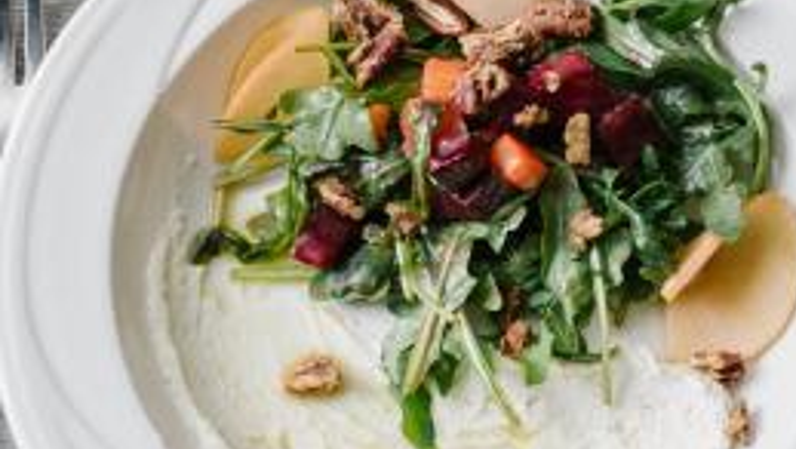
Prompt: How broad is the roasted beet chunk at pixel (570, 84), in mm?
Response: approximately 23 mm

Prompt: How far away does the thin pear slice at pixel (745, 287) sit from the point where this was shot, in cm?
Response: approximately 54.9 cm

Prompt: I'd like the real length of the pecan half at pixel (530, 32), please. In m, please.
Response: approximately 0.034 m

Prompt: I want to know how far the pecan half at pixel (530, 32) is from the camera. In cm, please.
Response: approximately 55.6 cm

